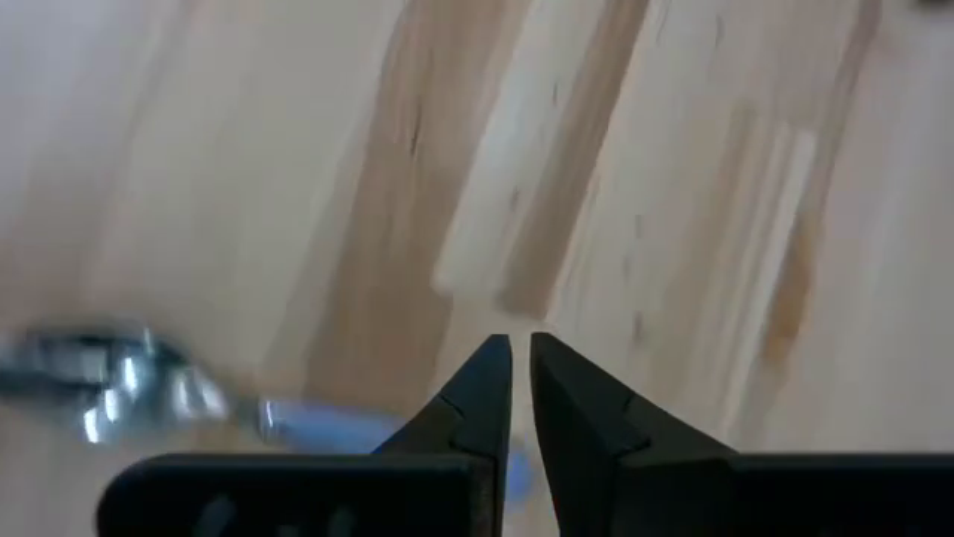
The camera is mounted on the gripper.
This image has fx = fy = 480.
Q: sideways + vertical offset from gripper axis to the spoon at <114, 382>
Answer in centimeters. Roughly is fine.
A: Go 13 cm to the left and 3 cm down.
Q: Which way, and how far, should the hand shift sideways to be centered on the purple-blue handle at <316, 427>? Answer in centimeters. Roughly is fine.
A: Just about 7 cm to the left.
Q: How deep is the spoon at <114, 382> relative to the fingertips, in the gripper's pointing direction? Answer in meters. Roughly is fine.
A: About 0.03 m along the axis.
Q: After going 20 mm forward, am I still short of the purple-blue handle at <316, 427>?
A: Yes.
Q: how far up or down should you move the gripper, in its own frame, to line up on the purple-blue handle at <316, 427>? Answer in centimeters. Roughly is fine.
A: Go 5 cm down.
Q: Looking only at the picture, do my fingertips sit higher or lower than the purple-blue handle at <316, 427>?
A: The fingertips are higher in the picture.
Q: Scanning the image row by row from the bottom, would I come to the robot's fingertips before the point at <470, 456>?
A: No.
